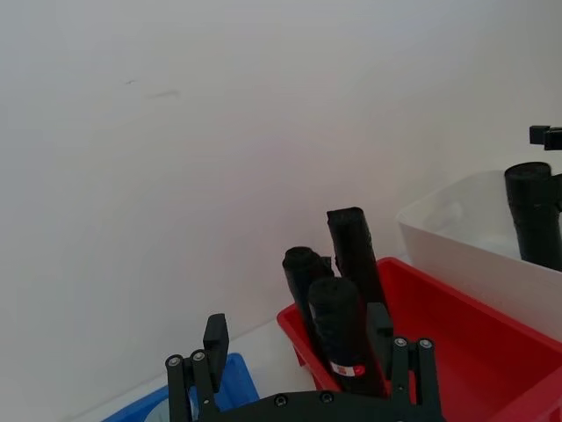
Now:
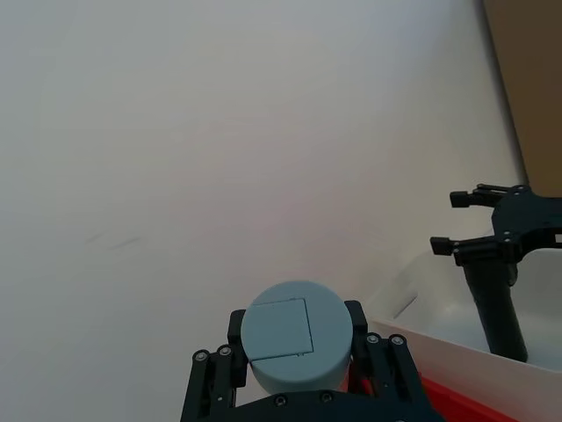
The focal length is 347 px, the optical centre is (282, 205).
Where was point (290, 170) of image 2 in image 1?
[345, 57]
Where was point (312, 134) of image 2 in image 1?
[378, 19]
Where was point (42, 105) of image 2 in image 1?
out of view
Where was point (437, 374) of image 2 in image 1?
[461, 286]
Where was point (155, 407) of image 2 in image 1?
[175, 263]
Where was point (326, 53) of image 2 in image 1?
out of view
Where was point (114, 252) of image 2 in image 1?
[152, 104]
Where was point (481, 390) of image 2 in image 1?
[505, 306]
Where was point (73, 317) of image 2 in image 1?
[107, 160]
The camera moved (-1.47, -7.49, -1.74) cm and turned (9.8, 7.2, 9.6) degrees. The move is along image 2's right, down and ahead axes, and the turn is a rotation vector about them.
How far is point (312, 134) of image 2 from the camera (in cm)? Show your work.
Match in image 1: (378, 19)
Lens distortion: small
With the camera's turn undone = (378, 19) rotated by (-9.8, -7.2, -9.6) degrees = (303, 84)
Disparity in y = 84 − 134 = -50 px
Pixels from centre = 84 − 205 = -121 px
Depth = (focal length × move down − pixels from centre × move ahead) / disparity = (347 × (-7.49) − (-121) × (-1.74)) / (-50) = (-2599.03 − 210.54) / (-50) = -2809.57 / (-50) = 56.2 cm
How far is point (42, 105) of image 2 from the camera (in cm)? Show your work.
Match in image 1: out of view, so can't triangulate
Estimated depth ≈ 38.0 cm
